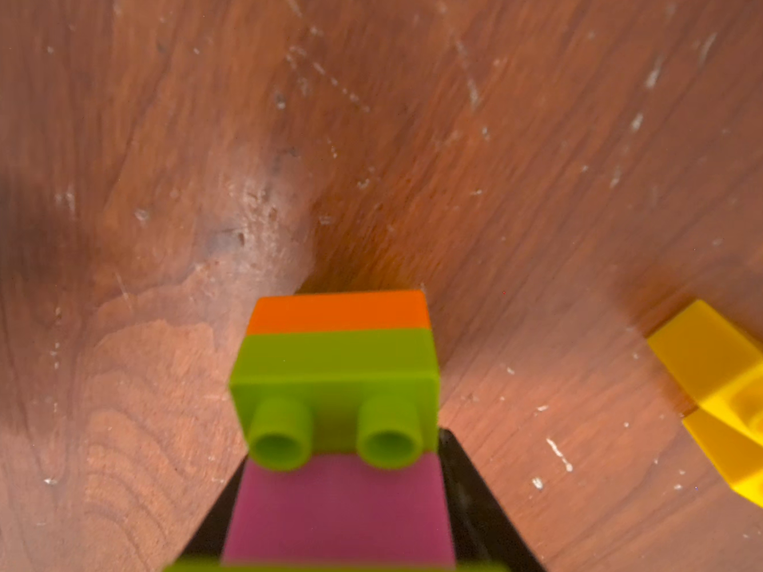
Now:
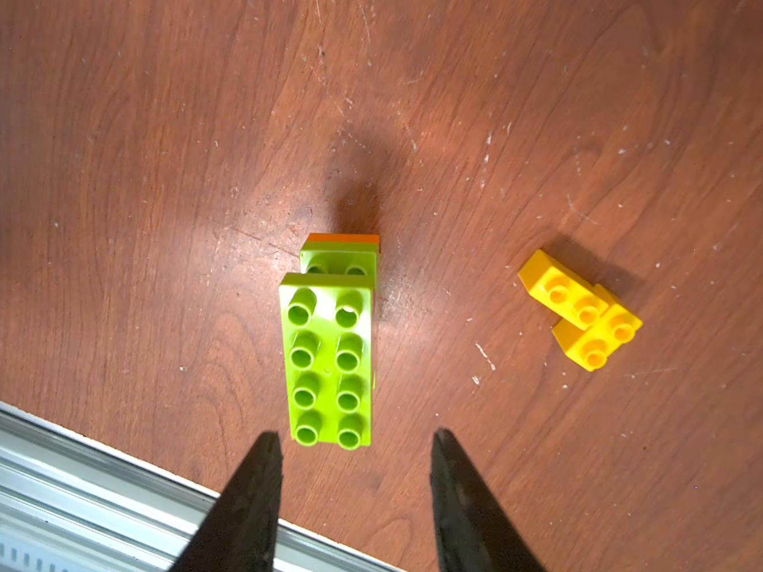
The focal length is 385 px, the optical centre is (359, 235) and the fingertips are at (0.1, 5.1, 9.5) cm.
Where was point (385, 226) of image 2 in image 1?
[398, 264]
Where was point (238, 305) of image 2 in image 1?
[124, 397]
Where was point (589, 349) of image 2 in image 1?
out of view
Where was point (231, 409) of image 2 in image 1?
[145, 525]
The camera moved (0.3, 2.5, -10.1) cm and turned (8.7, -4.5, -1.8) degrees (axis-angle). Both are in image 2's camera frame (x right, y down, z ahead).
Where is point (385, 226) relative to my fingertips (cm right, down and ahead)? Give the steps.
In image 1: (398, 264)
Lens distortion: small
Without the rotation = (398, 264) rotated by (-8.7, 4.5, 1.8) degrees = (428, 326)
Parallax in y = 326 − 226 = 100 px
Pixels from centre = 326 − 235 = 91 px
Depth = (focal length × move down − pixels from centre × move ahead) / parallax = (385 × 2.5 − 91 × (-10.1)) / 100 = (962.5 − (-919.1)) / 100 = 1881.6 / 100 = 18.8 cm
Right of the camera = (x − centre x) × depth / focal length = (385 − 359) × 18.8 / 385 = 1.3 cm
Down from the camera = (y − centre y) × depth / focal length = (226 − 235) × 18.8 / 385 = -0.4 cm
Offset = (right, down, depth) − fingertips = (1.3, -0.4, 18.8) − (0.1, 5.1, 9.5) = (1.2, -5.5, 9.3) cm
Would the fingertips close on that exact spot? no
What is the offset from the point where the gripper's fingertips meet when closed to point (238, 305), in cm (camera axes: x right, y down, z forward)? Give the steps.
In image 1: (124, 397)
Lens distortion: small
Without the rotation = (124, 397) rotated by (-8.7, 4.5, 1.8) degrees = (142, 454)
Parallax in y = 454 − 305 = 149 px
Pixels from centre = 454 − 235 = 219 px
Depth = (focal length × move down − pixels from centre × move ahead) / parallax = (385 × 2.5 − 219 × (-10.1)) / 149 = (962.5 − (-2211.9)) / 149 = 3174.4 / 149 = 21.3 cm
Right of the camera ≈ -6.7 cm
Down from the camera ≈ 3.6 cm
Offset = (right, down, depth) − fingertips = (-6.7, 3.6, 21.3) − (0.1, 5.1, 9.5) = (-6.8, -1.5, 11.8) cm
Would the fingertips close on that exact spot? no
